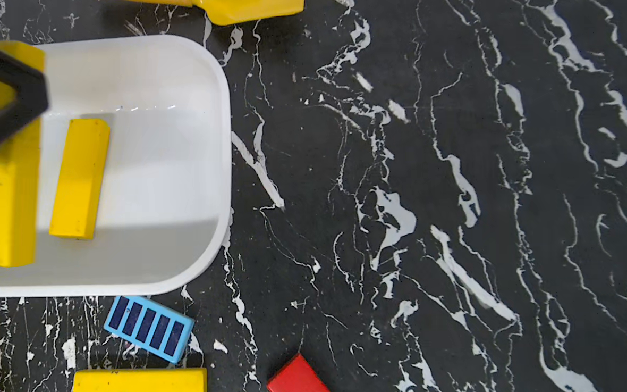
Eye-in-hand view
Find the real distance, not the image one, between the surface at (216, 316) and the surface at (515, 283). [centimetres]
~20.6 cm

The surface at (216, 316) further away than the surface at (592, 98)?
no

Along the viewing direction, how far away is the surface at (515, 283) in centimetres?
~28.0 cm

